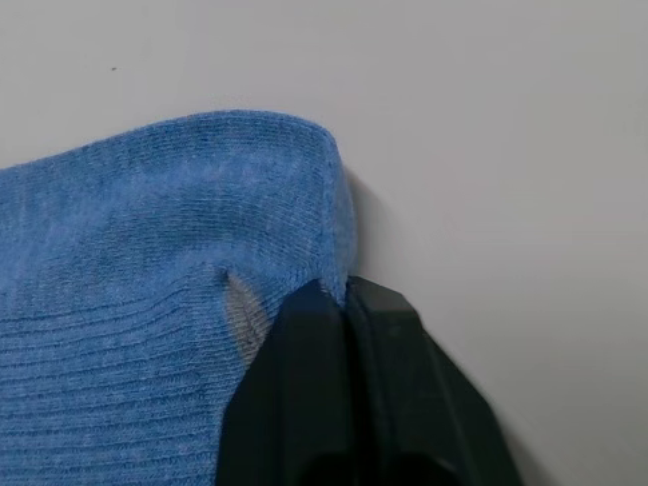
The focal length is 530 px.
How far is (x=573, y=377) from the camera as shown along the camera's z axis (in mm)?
92

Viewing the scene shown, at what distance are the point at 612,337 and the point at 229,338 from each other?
0.228ft

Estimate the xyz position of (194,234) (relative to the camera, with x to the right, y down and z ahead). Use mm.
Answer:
(-28, -2, 111)

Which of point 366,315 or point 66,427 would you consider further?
point 66,427

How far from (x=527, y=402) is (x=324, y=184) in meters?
0.06

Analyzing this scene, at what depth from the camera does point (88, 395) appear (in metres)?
0.10

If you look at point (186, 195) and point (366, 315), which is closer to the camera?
point (366, 315)

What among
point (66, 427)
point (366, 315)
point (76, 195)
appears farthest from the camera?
point (76, 195)

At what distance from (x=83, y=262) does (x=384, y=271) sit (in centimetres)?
6.9

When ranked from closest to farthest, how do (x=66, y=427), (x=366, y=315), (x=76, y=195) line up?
(x=366, y=315)
(x=66, y=427)
(x=76, y=195)

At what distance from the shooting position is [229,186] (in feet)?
0.36

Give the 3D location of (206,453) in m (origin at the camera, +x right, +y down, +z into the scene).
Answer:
(-0.021, 0.037, 0.091)

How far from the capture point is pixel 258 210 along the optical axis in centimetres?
10.7

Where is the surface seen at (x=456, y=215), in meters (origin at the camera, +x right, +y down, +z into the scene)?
(0.027, -0.006, 0.108)

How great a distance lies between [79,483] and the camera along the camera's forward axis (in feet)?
0.32

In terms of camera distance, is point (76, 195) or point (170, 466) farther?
point (76, 195)

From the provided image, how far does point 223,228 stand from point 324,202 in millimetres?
22

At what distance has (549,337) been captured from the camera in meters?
0.10

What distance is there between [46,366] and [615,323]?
4.46 inches

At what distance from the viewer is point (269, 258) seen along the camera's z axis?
0.10 m

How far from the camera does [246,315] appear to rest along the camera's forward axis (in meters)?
0.10

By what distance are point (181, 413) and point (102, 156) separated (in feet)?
0.22

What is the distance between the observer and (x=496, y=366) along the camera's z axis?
0.09m
